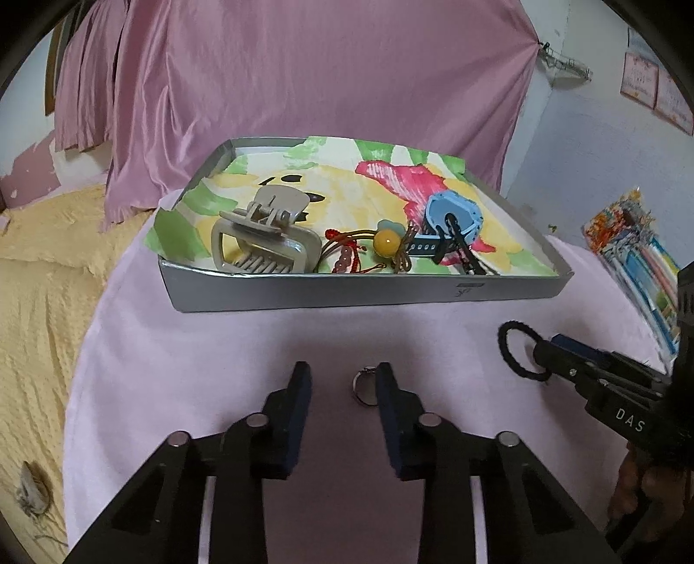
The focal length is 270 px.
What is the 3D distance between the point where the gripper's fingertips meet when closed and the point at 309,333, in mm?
28

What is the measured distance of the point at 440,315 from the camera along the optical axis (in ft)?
0.557

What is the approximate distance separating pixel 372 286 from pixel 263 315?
0.063 meters

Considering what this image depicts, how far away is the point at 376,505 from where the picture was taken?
90 millimetres

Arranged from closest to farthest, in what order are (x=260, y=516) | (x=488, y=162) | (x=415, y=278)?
(x=260, y=516), (x=415, y=278), (x=488, y=162)

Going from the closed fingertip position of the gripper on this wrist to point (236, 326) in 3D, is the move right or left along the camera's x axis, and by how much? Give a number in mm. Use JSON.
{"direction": "left", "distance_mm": 58}

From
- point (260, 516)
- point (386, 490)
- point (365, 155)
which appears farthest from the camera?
point (365, 155)

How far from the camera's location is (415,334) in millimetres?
156

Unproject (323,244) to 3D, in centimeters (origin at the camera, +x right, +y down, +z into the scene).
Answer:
(-1.5, -4.3, 19.2)

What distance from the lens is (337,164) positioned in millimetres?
296

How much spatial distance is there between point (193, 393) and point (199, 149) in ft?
2.585

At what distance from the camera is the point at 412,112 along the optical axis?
0.770m

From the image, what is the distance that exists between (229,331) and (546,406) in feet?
0.690

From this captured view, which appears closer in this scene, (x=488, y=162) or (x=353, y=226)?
(x=353, y=226)

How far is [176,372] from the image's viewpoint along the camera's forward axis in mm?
112

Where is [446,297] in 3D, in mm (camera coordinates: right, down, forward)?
(69, -4, 170)

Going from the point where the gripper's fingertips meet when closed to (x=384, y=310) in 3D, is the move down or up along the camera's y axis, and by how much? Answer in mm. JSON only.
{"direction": "up", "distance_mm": 30}

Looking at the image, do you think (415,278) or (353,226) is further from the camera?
(353,226)

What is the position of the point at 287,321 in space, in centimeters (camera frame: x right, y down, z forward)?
(-3.1, 1.0, 14.6)

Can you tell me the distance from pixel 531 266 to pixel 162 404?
33.2cm

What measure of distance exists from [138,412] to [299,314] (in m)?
0.105

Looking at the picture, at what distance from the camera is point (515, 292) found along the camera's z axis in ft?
0.611

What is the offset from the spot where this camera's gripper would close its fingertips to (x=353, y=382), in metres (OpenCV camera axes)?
(0.005, 0.005, -0.002)

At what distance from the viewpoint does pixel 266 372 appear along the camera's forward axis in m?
0.124

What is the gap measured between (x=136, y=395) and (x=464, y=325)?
201 millimetres

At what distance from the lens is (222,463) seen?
0.056 m

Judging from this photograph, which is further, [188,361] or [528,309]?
[528,309]
